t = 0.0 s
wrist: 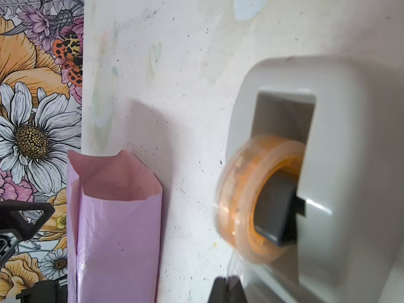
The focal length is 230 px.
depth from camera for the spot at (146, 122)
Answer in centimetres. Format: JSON {"value_cm": 31.1}
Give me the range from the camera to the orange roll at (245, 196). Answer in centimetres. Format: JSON {"value_cm": 7.1}
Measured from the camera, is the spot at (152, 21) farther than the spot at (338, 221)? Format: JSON {"value": true}
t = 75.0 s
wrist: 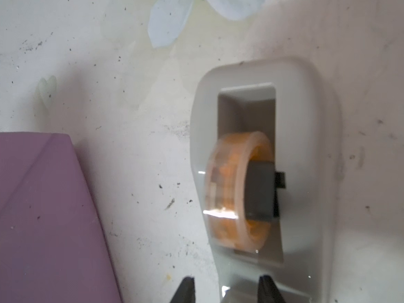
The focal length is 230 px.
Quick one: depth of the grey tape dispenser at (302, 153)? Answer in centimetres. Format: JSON {"value_cm": 7.3}
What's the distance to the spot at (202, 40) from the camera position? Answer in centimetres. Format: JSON {"value_cm": 15.3}
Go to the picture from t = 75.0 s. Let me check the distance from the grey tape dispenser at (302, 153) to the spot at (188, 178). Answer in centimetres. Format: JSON {"value_cm": 9.9}
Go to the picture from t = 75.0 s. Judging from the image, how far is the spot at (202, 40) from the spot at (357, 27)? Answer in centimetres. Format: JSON {"value_cm": 8.9}
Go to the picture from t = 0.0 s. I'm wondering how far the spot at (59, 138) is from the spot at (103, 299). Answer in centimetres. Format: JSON {"value_cm": 72.3}
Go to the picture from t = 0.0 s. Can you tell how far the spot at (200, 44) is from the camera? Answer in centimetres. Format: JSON {"value_cm": 20.2}
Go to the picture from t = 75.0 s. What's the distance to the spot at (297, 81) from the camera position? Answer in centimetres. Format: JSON {"value_cm": 7.4}
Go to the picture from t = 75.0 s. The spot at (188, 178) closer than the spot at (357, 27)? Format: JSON {"value": false}
